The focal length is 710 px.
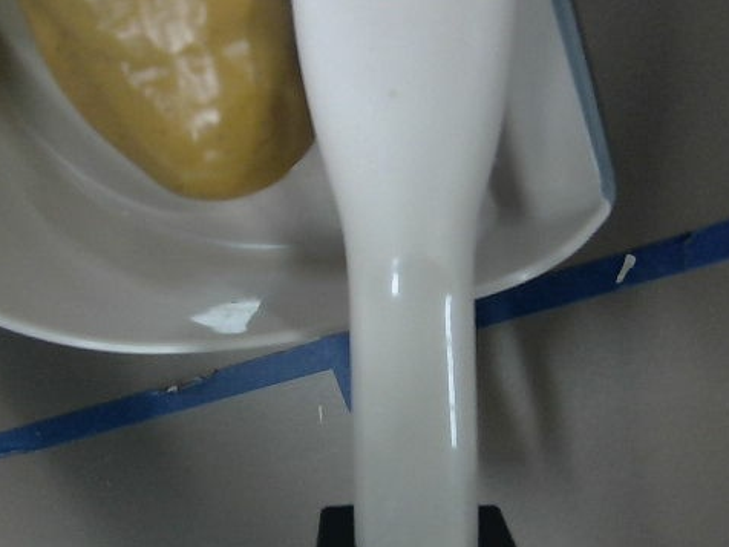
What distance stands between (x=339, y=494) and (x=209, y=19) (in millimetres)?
150

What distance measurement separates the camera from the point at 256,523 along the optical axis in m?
0.234

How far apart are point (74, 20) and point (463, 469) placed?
11.1 cm

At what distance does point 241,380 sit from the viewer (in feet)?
0.719

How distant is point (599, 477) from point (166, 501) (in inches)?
5.53

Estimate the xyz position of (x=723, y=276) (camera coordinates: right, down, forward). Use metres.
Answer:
(0.093, 0.001, 0.185)

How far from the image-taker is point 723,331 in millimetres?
189

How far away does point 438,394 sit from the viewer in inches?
4.85

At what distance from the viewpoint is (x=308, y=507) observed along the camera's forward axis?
0.748 ft

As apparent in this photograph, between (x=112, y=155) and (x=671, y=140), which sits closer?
(x=671, y=140)

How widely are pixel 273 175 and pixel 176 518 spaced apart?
0.466 ft

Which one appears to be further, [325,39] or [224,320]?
[224,320]

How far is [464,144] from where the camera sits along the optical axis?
0.121 m

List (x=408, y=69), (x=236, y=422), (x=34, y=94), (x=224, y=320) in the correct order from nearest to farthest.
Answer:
(x=408, y=69), (x=224, y=320), (x=34, y=94), (x=236, y=422)

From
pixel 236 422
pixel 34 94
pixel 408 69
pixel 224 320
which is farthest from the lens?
pixel 236 422

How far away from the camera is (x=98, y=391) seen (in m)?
0.230

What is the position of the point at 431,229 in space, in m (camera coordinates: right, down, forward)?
(0.011, -0.008, 0.121)

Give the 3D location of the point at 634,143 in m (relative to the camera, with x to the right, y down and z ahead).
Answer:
(0.068, -0.033, 0.180)

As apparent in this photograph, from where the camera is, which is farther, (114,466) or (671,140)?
(114,466)

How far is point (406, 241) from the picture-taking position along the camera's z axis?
0.397ft

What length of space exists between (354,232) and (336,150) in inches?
0.57

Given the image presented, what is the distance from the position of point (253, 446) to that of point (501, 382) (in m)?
0.081

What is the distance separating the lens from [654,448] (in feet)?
0.661
